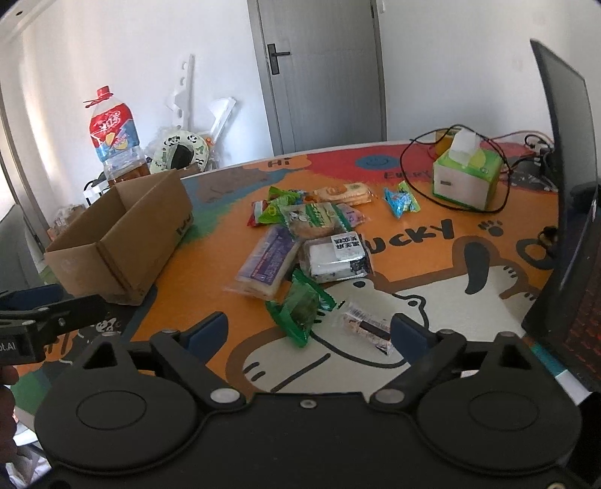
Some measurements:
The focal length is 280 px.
- Which is nearest the camera out of point x=211, y=211 and point x=204, y=84?
= point x=211, y=211
- Measured from the camera, is point x=344, y=131 farther than point x=208, y=209?
= Yes
- What's the depth of point x=471, y=57 in this frame? [centimetres] A rough figure will do.
= 77
- From the camera's viewpoint, is point x=397, y=368 closer in than point x=346, y=106?
= Yes
- Calculate the distance from point x=344, y=131 to point x=471, y=57. [centimetres] A rough figure will do.
= 127
